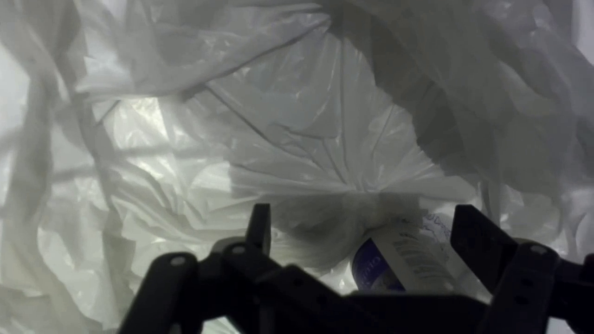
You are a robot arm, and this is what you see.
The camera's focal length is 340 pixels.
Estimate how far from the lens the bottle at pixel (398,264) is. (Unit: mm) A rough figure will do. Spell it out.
one hundred seventy-three millimetres

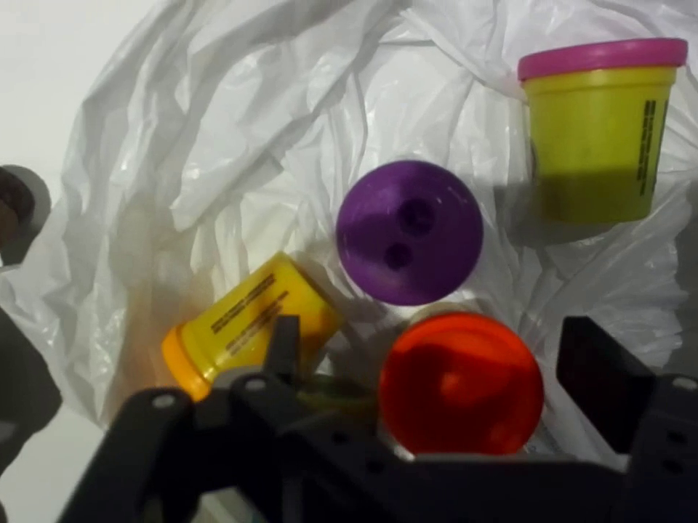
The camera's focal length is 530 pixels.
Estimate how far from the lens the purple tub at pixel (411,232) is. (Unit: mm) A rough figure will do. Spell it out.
one hundred fifty-nine millimetres

